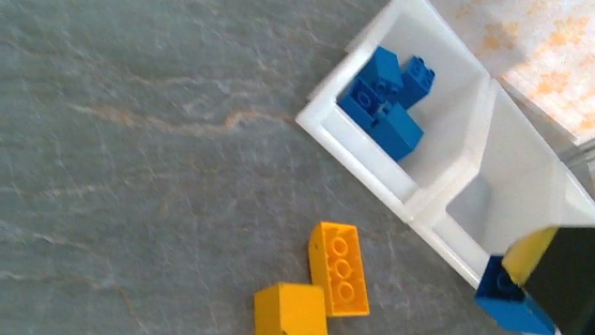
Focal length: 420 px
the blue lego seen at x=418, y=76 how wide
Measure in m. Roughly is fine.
~0.04m

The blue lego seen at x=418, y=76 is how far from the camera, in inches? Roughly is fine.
~16in

